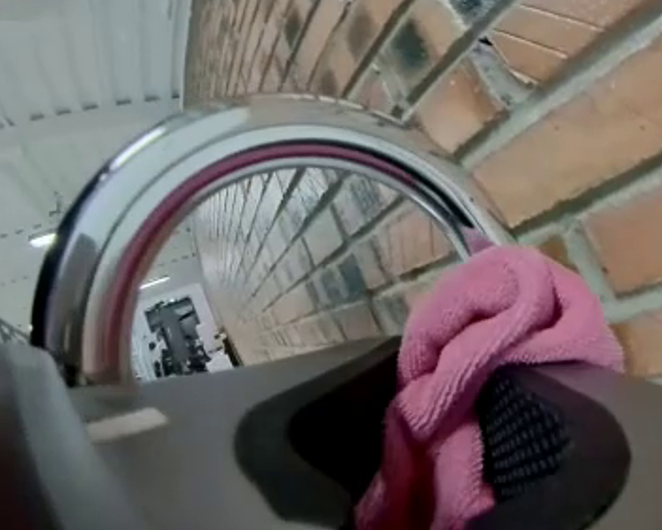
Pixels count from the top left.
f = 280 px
[request] How much distance lies between the spot at (427, 349) and the spot at (564, 353), point to point?
Options: 20mm | 30mm | 43mm | 14mm
[reply] 43mm
[request] Based on this photo, what's the distance between the spot at (642, 136) and the spot at (523, 59)?
Options: 77mm | 52mm
[reply] 77mm
[request] If I'm looking through this camera, how far away is the spot at (263, 57)?
Options: 198mm | 398mm | 281mm
[reply] 398mm
[request] Which sits further from the lens, the spot at (564, 353) or the spot at (523, 59)?
Options: the spot at (523, 59) | the spot at (564, 353)
[reply] the spot at (523, 59)
[request] Give me the direct distance from the spot at (634, 51) to the spot at (628, 114).
Options: 15mm | 7mm | 31mm | 3mm
[reply] 31mm
[request] Quick one: depth of the spot at (628, 114)?
Options: 130mm | 69mm
[reply] 69mm
